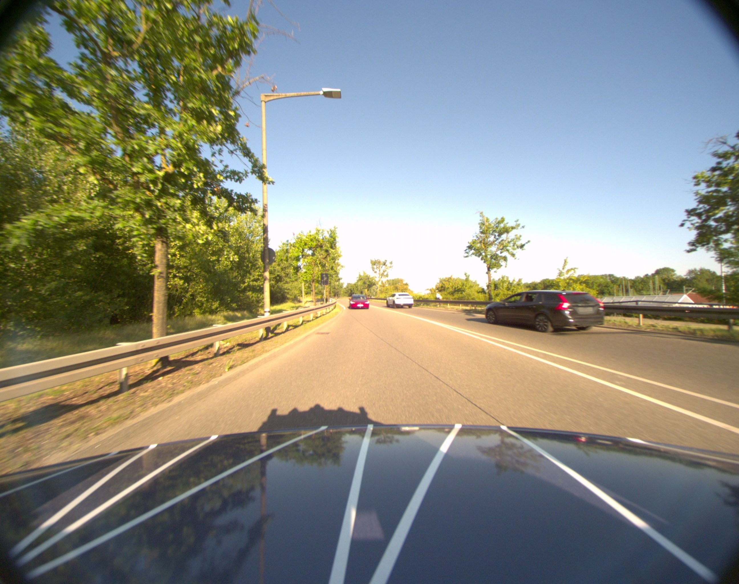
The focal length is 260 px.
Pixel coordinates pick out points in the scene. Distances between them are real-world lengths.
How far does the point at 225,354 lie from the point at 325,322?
6.66 metres

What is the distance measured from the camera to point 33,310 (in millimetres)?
7374

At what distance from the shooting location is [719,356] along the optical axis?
5.85 metres

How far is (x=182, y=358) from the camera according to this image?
14.2ft

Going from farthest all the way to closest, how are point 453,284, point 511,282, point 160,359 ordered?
point 453,284, point 511,282, point 160,359

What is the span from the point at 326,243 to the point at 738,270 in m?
18.0

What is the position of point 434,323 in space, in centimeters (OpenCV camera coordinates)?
(331, 147, 1349)

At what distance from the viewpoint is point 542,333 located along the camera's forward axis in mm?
9734

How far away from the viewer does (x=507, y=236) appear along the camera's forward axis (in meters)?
18.1

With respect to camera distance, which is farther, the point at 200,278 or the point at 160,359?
the point at 200,278

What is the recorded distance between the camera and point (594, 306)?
7.26 meters

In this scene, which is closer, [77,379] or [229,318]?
[77,379]

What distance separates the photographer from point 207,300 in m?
14.0

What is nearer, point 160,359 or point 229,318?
point 160,359

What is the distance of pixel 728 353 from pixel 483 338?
541cm

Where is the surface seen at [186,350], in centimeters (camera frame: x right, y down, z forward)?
(-320, 95, 450)

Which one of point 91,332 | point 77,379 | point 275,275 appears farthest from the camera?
point 275,275

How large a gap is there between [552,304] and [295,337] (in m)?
8.75

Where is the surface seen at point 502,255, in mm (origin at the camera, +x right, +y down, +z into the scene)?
(9859, -2927, 19395)

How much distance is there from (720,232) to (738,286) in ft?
11.0

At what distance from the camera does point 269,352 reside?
6906 millimetres

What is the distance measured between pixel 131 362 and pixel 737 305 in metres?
18.4

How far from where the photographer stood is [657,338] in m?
8.00
